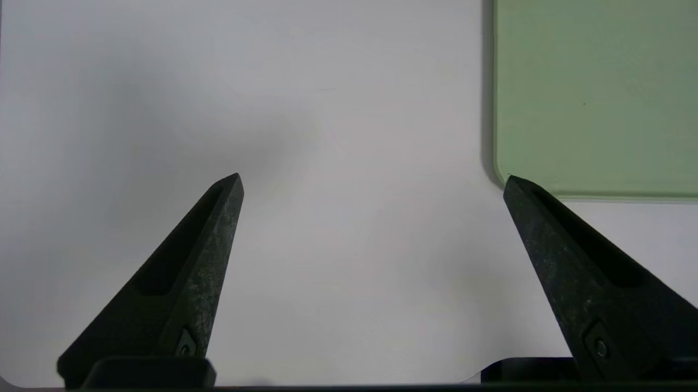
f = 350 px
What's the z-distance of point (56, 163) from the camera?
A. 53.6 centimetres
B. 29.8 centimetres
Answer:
B
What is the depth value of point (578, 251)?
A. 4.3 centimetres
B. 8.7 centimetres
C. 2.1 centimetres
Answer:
B
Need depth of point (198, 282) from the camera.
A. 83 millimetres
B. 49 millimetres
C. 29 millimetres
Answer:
A
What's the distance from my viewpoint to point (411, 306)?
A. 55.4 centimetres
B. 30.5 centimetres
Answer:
B
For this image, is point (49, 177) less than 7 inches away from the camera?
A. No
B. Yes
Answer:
A
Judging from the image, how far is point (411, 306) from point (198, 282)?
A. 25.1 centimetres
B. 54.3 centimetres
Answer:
A
